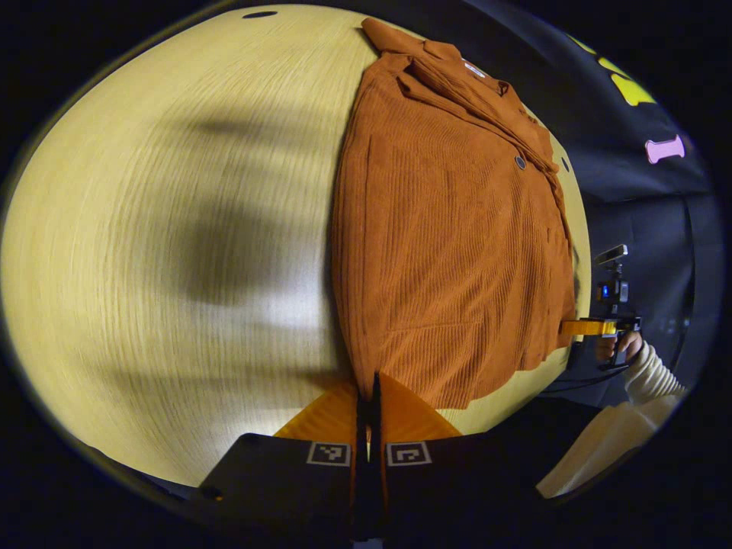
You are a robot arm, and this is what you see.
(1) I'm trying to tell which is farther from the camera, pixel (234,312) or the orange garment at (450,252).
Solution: the orange garment at (450,252)
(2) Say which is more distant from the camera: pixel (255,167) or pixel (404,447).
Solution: pixel (255,167)
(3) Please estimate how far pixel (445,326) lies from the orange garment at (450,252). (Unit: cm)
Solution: 6.9 cm
